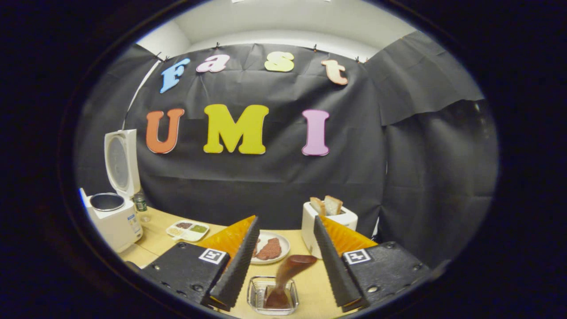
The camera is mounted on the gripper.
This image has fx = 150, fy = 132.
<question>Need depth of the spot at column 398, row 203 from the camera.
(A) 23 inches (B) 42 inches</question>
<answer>A</answer>
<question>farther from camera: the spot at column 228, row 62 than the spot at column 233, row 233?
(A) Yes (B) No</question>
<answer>A</answer>
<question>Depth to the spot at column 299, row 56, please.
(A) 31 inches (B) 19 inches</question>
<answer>A</answer>
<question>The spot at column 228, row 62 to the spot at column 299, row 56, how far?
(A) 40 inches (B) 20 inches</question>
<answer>B</answer>
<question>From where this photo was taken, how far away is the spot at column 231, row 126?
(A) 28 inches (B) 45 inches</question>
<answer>A</answer>
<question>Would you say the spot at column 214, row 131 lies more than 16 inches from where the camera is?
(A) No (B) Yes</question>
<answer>B</answer>
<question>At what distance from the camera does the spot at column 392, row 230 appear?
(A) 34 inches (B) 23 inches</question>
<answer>B</answer>
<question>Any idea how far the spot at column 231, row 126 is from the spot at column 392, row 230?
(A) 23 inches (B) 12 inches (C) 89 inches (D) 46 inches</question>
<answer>D</answer>
